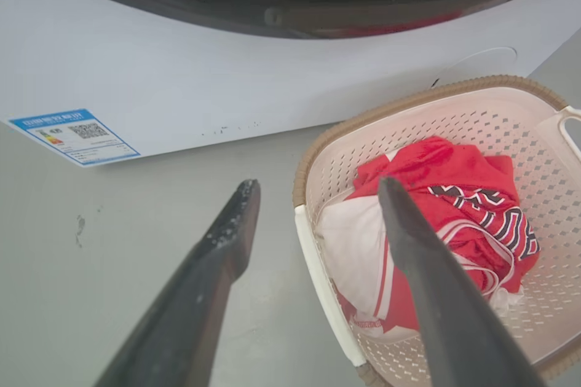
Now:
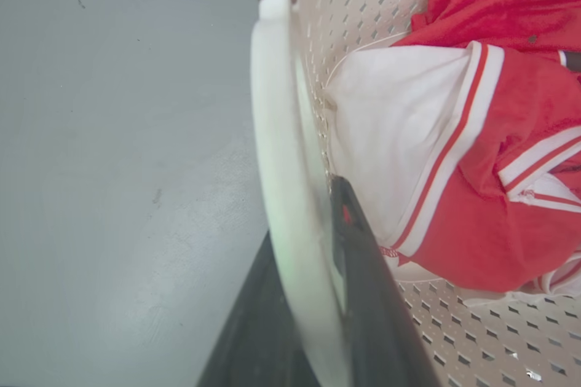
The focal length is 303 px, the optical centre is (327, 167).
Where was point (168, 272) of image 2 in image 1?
out of view
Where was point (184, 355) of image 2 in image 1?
out of view
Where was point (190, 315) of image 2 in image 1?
out of view
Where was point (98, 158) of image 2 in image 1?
out of view
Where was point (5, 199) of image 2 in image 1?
out of view
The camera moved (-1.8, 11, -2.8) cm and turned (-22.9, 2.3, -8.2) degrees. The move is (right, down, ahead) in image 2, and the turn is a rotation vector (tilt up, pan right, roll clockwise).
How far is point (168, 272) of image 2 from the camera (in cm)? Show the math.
In image 1: out of view, so can't triangulate
Depth ~ 40.0 cm
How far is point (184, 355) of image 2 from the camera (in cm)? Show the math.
In image 1: out of view, so can't triangulate
Depth ~ 36.1 cm
